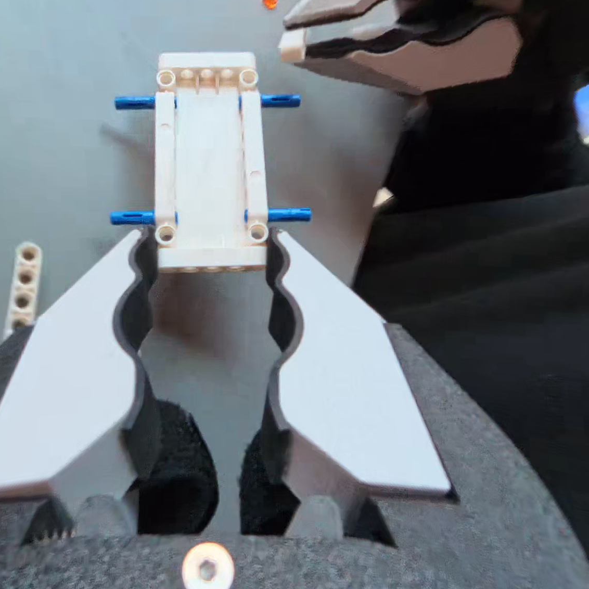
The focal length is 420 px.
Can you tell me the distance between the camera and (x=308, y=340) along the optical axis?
93 mm

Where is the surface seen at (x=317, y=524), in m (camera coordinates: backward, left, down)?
(-0.060, -0.002, 0.031)

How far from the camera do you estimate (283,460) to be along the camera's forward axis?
75 mm

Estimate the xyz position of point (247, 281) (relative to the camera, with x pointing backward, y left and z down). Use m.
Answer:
(-0.193, 0.024, -0.006)

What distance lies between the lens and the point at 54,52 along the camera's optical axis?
0.146 m

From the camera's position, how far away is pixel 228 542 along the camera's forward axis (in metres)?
0.053

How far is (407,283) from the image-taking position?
269 mm

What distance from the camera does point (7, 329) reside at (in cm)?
11.6

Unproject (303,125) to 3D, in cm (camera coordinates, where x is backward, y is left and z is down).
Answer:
(-23.7, -0.1, -9.5)

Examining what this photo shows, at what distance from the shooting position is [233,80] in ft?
0.524

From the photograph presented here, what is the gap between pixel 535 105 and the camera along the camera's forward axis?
321 millimetres

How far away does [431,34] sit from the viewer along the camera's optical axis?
19.1 cm
